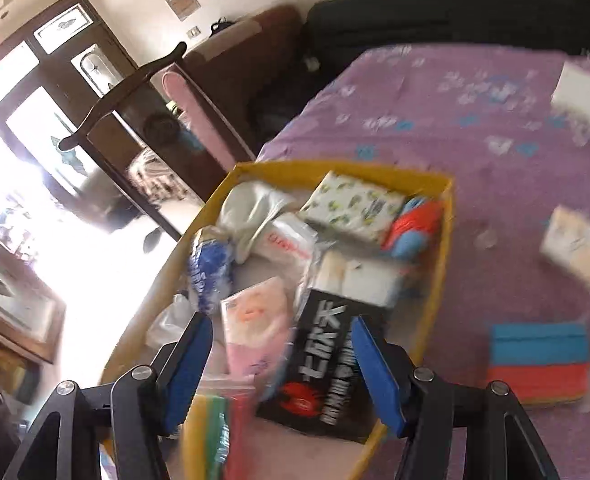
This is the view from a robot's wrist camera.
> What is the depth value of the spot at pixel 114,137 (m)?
2.261
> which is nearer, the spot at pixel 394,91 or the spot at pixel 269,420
spot at pixel 269,420
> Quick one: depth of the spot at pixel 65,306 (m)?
2.008
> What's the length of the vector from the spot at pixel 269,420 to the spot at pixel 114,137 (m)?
3.026
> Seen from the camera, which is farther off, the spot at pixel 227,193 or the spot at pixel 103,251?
spot at pixel 103,251
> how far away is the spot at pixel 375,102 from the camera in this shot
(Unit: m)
0.355
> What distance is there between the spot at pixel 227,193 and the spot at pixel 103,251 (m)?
2.731
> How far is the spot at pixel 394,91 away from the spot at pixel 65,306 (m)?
3.064
